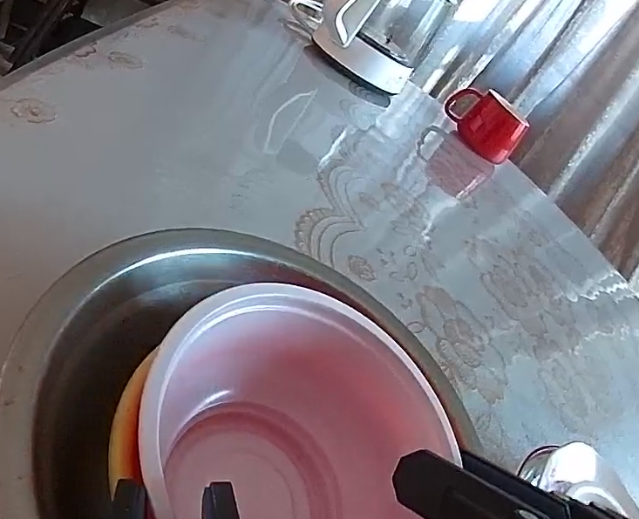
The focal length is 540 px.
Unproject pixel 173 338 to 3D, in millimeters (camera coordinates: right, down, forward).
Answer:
(-38, 20, 133)

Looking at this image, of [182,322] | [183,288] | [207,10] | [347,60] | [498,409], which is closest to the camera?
[182,322]

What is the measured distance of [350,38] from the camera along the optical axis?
0.61 m

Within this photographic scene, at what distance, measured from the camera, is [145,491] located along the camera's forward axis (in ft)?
0.33

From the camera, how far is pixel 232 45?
50.1 centimetres

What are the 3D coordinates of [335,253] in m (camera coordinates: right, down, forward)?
(0.010, -0.004, 0.331)

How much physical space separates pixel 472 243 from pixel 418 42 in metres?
0.30

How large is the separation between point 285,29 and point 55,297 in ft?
1.98

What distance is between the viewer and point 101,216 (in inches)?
9.23

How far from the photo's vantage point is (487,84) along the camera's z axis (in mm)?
1777

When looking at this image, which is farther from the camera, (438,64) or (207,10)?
(438,64)

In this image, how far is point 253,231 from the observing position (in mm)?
294

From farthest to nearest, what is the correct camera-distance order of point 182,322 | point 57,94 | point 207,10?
point 207,10 > point 57,94 > point 182,322

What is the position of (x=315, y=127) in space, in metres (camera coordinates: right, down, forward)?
(0.000, -0.113, 0.455)

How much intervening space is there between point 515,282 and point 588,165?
1491mm

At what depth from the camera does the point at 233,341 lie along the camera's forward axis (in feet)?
0.54

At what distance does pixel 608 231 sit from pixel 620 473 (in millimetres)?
1550

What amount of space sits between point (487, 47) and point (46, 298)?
6.180 ft

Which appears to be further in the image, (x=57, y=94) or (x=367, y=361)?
(x=57, y=94)

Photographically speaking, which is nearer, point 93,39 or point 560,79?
point 93,39

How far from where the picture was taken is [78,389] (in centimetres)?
12.6

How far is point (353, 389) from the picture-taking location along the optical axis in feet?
0.62

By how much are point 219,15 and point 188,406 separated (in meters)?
0.52
